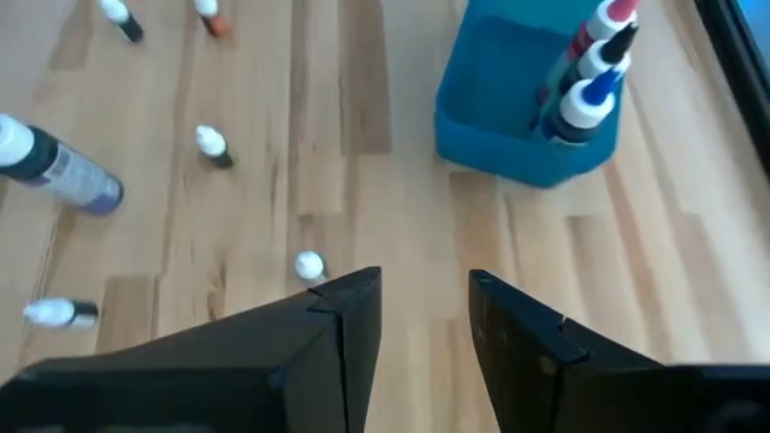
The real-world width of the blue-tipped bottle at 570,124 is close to 29 millimeters.
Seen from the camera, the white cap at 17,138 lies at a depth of 223 millimeters.
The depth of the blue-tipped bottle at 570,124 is 246 millimeters.
